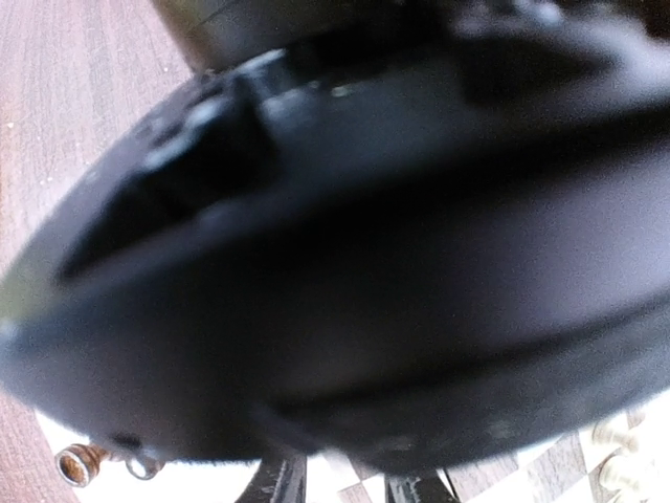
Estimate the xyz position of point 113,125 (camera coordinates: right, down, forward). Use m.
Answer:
(-0.108, -0.059, 0.139)

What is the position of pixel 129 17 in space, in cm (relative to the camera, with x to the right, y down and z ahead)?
(-12.0, -13.1, 14.8)

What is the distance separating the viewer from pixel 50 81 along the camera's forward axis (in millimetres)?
140

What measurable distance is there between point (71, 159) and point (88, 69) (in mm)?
54

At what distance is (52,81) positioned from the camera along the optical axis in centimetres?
14.0

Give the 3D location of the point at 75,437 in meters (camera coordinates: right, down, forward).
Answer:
(-0.103, 0.074, 0.099)

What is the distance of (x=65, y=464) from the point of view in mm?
70

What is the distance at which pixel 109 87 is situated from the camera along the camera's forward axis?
14.2 cm

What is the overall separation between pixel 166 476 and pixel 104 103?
169 millimetres

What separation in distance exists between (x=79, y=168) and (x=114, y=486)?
5.56 inches

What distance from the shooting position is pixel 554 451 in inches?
4.37

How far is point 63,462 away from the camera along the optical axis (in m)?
0.070

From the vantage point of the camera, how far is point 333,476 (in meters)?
0.105

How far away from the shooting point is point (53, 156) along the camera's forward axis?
135 mm

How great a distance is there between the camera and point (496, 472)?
0.108 m

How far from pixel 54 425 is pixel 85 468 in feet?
0.163
